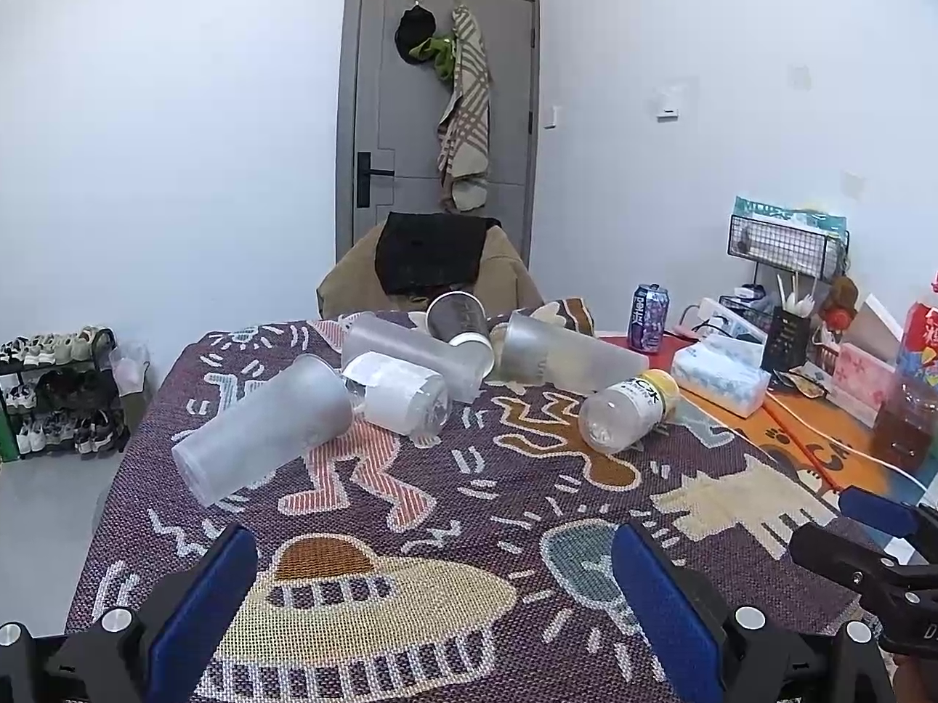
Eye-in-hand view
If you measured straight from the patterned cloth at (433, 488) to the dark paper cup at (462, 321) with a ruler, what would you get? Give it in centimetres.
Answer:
about 28.4 cm
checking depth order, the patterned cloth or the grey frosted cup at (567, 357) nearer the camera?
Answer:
the patterned cloth
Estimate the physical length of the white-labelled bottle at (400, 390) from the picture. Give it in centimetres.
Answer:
about 11.6 cm
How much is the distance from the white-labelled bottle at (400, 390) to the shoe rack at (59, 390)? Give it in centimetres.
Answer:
about 189.7 cm
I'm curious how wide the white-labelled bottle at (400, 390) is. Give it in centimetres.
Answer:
about 6.9 cm
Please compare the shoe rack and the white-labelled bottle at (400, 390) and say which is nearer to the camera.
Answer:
the white-labelled bottle
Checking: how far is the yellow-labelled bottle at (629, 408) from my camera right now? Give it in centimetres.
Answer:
about 40.6 cm
